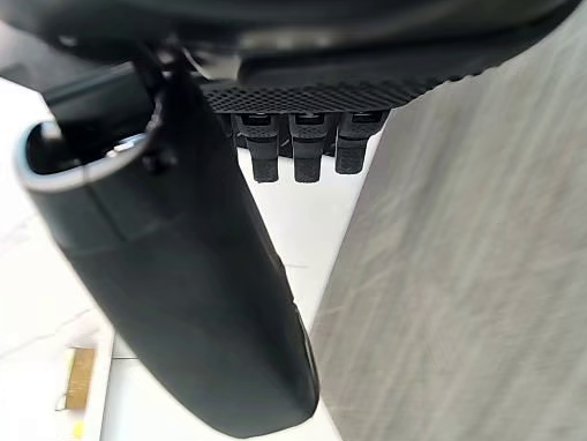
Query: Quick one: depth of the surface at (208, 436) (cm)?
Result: approximately 102 cm
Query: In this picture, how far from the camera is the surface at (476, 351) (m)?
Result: approximately 0.80 m
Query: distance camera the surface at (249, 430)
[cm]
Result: approximately 8 cm
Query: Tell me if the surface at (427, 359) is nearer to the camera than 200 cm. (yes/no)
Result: yes
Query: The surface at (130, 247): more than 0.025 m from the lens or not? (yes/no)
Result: yes
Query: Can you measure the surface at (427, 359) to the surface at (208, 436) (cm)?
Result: approximately 66 cm
